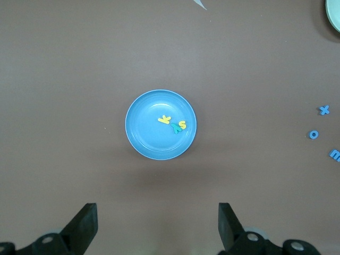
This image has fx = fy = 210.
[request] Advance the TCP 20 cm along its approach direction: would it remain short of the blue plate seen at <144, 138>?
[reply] yes
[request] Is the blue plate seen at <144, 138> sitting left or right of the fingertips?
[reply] left
